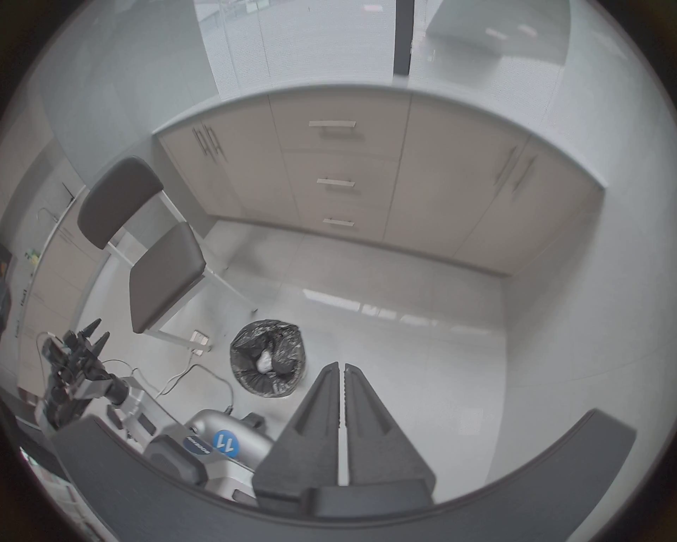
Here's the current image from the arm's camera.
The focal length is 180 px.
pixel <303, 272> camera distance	100cm.
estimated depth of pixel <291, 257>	106cm.
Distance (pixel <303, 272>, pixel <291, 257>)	14cm.
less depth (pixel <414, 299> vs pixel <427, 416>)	Pixel <427, 416>.
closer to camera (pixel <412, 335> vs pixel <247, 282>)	Pixel <412, 335>.
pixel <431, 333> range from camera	80cm.
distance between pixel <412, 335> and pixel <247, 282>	92cm.
